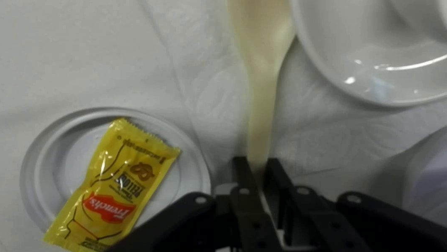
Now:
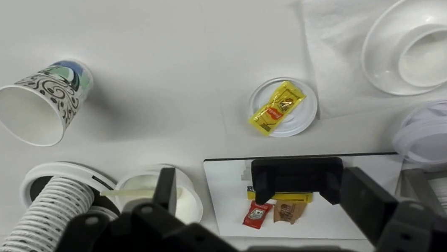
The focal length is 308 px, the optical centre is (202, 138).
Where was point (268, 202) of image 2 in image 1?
out of view
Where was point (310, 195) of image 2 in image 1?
out of view
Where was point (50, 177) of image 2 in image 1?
out of view
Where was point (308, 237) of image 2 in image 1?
out of view
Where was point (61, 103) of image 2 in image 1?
out of view
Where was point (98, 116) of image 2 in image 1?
out of view
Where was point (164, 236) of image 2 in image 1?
on the gripper
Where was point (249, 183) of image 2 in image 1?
out of view
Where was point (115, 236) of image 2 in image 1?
on the gripper
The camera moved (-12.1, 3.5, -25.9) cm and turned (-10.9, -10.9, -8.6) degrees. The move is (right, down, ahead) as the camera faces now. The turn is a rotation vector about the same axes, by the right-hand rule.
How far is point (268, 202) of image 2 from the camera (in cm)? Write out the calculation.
In image 1: out of view, so can't triangulate
Depth ≈ 54.1 cm
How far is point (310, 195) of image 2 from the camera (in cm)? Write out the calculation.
In image 1: out of view, so can't triangulate
Depth ≈ 52.3 cm
